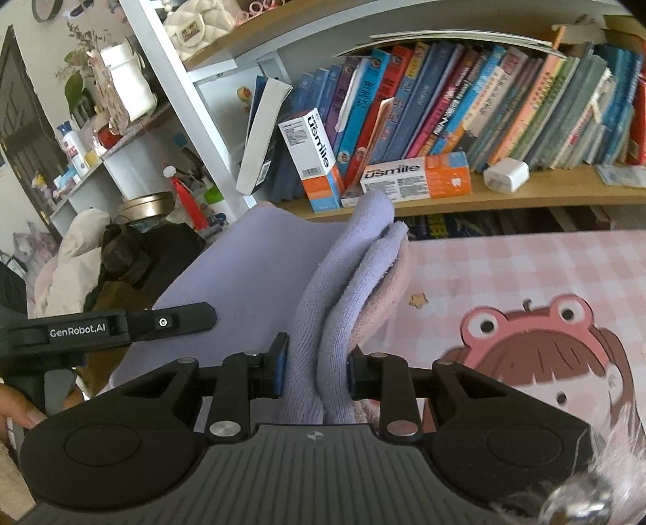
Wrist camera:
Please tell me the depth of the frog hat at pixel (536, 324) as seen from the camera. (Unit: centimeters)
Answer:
21.8
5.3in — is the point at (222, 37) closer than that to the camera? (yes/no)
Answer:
No.
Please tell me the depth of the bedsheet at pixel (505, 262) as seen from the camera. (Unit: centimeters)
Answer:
28.7
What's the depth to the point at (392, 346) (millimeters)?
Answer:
272
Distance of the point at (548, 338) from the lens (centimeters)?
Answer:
20.2
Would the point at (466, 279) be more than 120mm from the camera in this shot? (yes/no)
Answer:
Yes.
